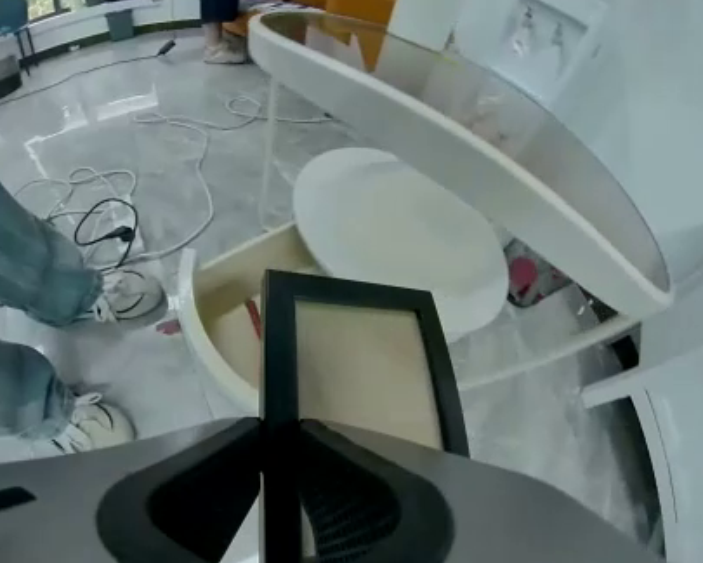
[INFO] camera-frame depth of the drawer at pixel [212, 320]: 365 millimetres
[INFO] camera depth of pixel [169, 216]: 541 millimetres
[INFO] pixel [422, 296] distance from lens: 161 millimetres
